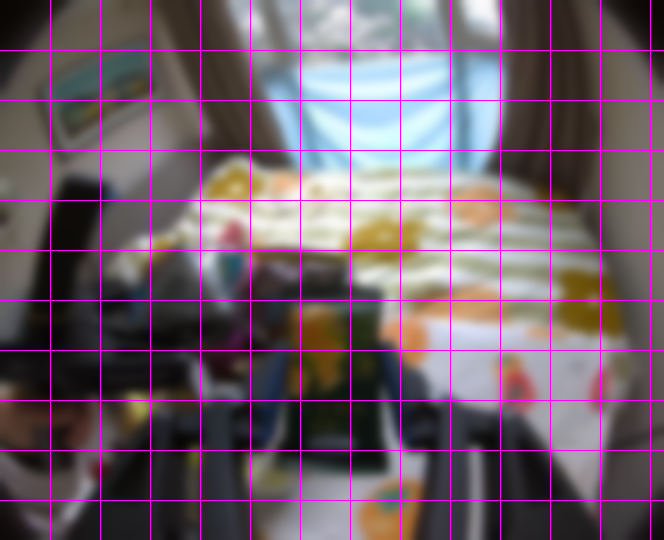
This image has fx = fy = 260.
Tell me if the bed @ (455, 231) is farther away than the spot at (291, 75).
No
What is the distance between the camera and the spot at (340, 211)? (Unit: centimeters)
About 105.9 cm
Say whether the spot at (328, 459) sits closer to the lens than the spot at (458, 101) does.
Yes
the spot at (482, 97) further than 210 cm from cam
No
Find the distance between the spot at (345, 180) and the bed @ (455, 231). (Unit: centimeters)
About 62.4 cm
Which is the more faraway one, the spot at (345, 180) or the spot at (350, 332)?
The spot at (345, 180)
